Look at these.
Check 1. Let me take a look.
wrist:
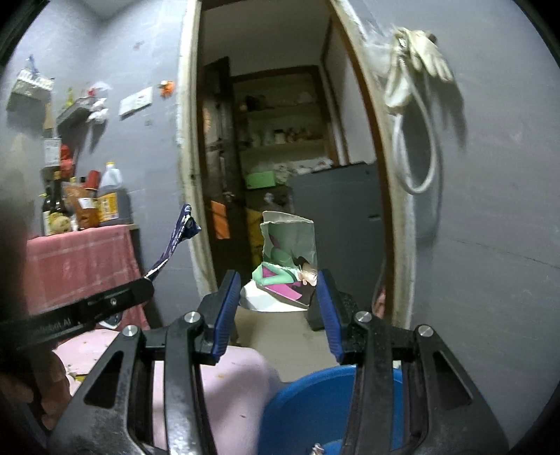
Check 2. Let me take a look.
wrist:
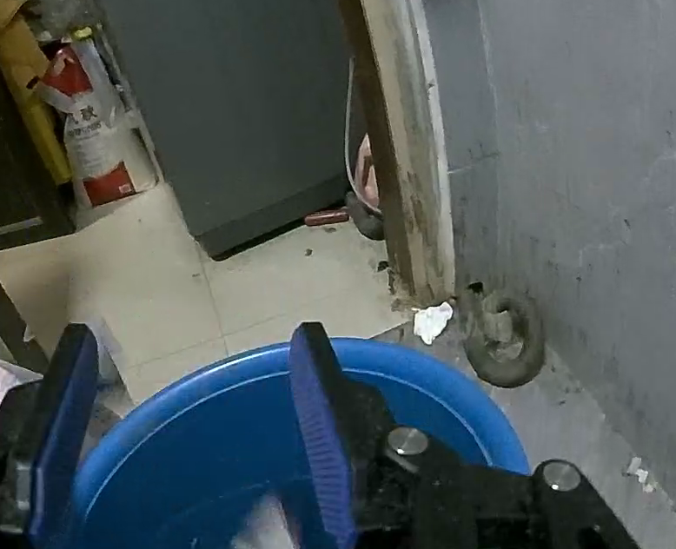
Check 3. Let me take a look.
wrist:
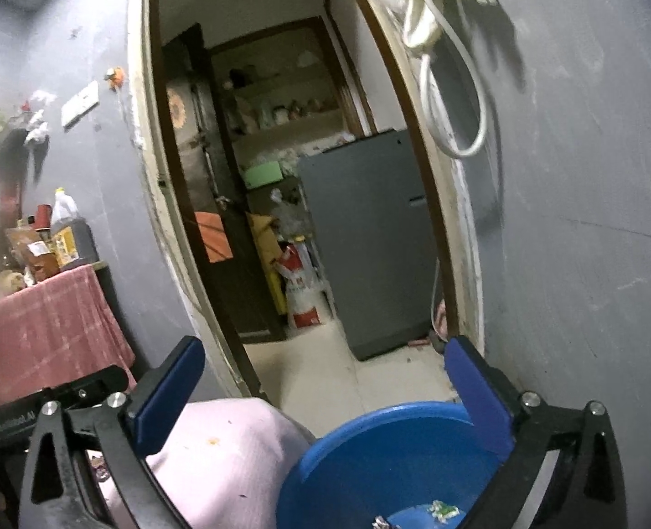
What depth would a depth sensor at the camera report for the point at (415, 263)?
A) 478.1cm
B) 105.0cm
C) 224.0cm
B)
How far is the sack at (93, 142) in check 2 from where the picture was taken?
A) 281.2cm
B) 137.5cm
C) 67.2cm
B)
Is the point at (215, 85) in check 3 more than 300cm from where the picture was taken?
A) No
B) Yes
A)
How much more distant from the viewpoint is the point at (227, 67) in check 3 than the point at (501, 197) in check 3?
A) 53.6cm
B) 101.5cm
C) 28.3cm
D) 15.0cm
B)
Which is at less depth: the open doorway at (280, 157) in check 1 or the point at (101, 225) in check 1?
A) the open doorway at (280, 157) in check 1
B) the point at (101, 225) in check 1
B)
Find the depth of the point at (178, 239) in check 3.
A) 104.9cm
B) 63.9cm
B)
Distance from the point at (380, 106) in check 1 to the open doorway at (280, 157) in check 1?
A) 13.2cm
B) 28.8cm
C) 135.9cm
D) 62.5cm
C)
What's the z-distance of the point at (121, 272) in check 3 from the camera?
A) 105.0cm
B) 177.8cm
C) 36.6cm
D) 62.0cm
D)
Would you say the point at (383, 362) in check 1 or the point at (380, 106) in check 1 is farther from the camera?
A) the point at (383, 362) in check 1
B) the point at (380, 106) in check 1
B)
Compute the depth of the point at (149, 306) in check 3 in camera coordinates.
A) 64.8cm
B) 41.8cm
A)
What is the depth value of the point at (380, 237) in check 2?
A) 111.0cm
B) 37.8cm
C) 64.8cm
A)
